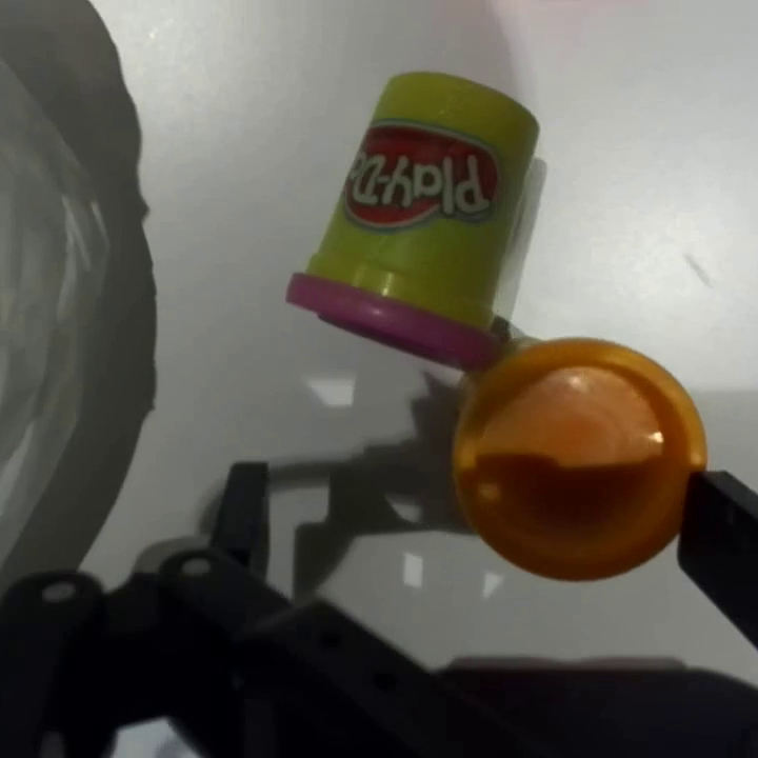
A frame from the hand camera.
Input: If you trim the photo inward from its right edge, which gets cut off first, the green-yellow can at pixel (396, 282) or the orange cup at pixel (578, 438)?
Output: The orange cup
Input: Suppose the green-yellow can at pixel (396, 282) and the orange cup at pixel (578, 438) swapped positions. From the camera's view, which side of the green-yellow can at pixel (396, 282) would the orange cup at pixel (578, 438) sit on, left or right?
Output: Left
